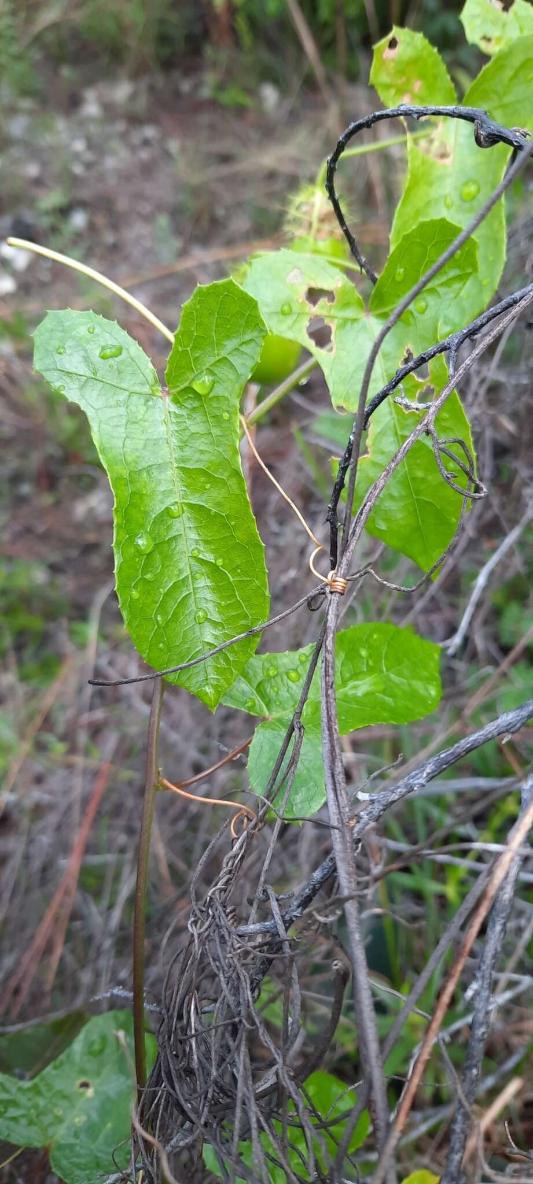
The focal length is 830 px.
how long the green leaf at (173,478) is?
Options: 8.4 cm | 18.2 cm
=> 8.4 cm
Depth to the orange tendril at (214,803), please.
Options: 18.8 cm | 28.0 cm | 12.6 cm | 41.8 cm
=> 18.8 cm
